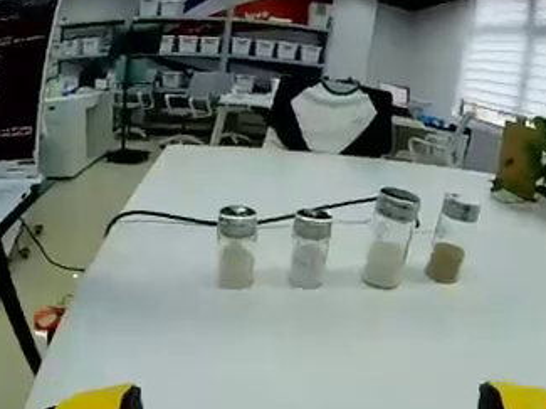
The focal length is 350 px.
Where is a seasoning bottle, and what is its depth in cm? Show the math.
Pixel: (397, 204)
Opposite edges: (377, 287), (401, 191)
Apparent span = √((401 − 377)² + (287 − 191)²) = 99 px
Real span ≈ 12.7 cm
Distance from the camera = focal length × real span ÷ apparent span = 350 × 12.7 ÷ 99 = 44.9 cm
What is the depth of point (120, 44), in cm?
275.8
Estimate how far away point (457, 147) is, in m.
2.665
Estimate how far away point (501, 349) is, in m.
0.356
